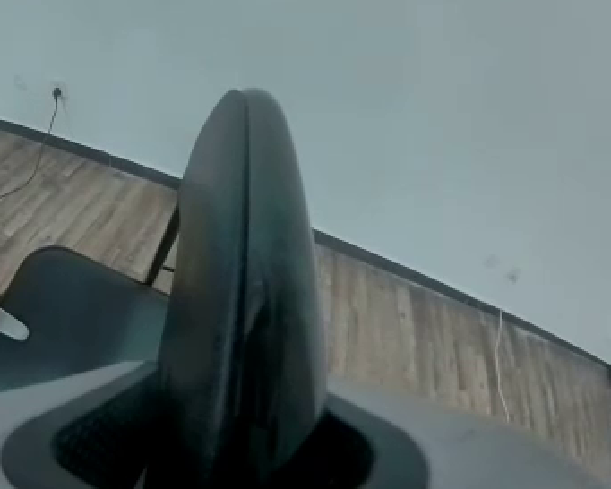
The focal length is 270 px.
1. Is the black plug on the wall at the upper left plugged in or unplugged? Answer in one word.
Plugged
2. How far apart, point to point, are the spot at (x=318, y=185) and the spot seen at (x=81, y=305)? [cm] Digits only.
95.6
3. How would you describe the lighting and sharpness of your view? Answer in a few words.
Dim and slightly blurry
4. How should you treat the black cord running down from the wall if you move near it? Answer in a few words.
Avoid snagging or pulling it
